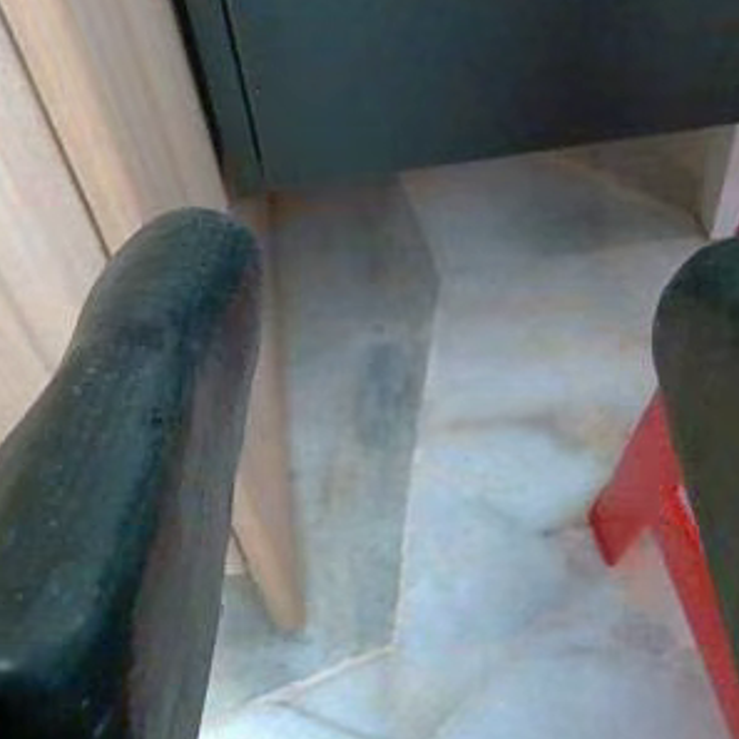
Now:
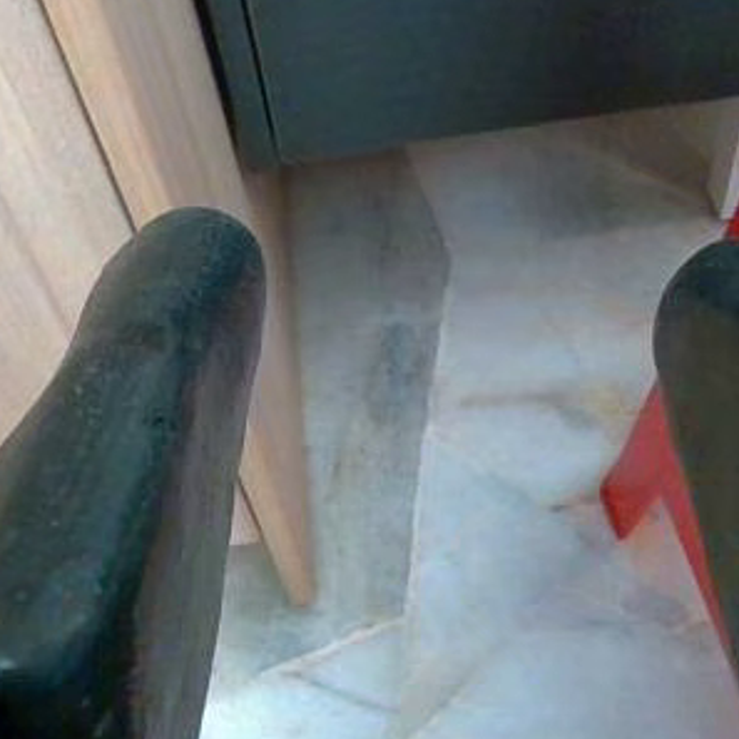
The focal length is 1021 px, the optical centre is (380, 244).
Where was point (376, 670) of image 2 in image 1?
[364, 699]
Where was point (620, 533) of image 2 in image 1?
[610, 559]
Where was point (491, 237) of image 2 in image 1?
[481, 256]
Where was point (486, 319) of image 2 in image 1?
[475, 340]
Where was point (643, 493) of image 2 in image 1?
[633, 517]
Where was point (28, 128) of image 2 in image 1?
[10, 182]
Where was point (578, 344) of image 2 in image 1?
[568, 366]
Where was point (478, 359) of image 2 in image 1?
[468, 381]
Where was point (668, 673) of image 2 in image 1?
[656, 701]
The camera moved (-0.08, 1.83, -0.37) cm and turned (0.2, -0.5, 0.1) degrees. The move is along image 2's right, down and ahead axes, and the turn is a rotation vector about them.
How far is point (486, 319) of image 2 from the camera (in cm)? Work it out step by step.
In image 1: (475, 340)
Lens distortion: small
With the camera's turn undone = (475, 340) rotated by (-0.2, 0.5, -0.1) degrees = (484, 344)
Disparity in y = 344 - 319 = 25 px
Pixels from centre = 344 - 244 = 100 px
Depth = (focal length · move down - pixels from centre · move ahead) / disparity = (1021 · 1.83 - 100 · (-0.37)) / 25 = (1868.43 - (-37)) / 25 = 1905.43 / 25 = 76.2 cm
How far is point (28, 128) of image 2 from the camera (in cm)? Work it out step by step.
In image 1: (10, 182)
Lens distortion: small
With the camera's turn undone = (10, 182) rotated by (-0.2, 0.5, -0.1) degrees = (20, 186)
Disparity in y = 186 - 128 = 58 px
Pixels from centre = 186 - 244 = -58 px
Depth = (focal length · move down - pixels from centre · move ahead) / disparity = (1021 · 1.83 - (-58) · (-0.37)) / 58 = (1868.43 - 21.46) / 58 = 1846.97 / 58 = 31.8 cm
